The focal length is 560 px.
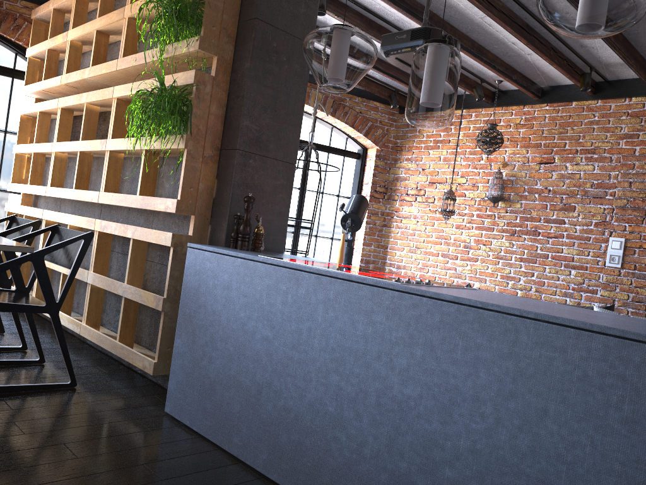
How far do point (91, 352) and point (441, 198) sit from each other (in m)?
4.00

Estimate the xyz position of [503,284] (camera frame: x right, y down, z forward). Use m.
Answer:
(1.81, 0.38, 5.61)

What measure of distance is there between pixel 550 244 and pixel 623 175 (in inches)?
34.2

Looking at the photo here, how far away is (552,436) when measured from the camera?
4.65 feet

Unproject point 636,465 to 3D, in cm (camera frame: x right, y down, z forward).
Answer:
(72, 50, 128)

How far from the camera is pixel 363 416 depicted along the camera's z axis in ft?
6.08

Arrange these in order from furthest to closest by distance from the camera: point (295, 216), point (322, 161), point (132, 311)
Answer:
point (322, 161) > point (295, 216) > point (132, 311)

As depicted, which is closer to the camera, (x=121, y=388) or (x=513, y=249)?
(x=121, y=388)

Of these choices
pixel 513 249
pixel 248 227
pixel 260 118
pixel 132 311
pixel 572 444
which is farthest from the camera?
pixel 513 249

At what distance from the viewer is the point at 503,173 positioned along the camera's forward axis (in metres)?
5.73

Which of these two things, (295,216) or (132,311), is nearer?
(132,311)

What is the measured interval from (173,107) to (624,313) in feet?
13.4

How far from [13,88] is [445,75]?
42.3 metres

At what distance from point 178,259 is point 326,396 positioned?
48.9 inches

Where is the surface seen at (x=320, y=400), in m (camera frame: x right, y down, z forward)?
(-0.01, 0.55, 2.00)

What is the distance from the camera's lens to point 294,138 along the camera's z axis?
3101 millimetres

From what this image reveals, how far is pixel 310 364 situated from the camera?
80.6 inches

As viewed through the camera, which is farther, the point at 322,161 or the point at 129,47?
the point at 322,161

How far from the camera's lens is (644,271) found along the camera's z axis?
4732 millimetres

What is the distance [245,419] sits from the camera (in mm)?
2281

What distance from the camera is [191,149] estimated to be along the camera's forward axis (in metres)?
2.83

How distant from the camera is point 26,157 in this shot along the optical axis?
4.86 metres

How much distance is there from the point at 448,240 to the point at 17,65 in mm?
40026
